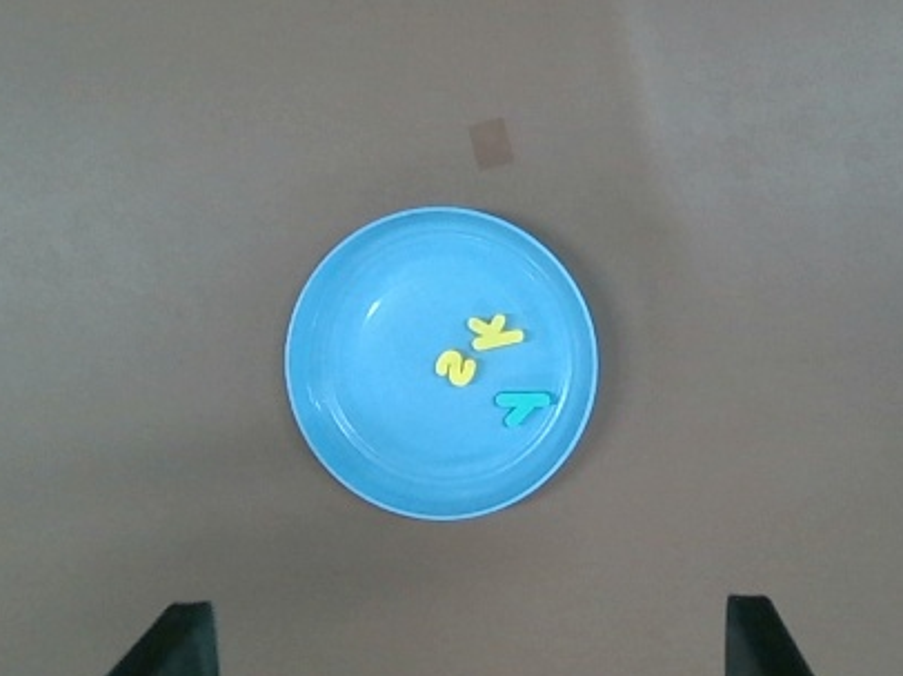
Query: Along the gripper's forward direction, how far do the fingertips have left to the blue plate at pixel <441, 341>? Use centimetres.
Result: 39.7 cm
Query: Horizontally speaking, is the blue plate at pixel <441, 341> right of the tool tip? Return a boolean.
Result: false
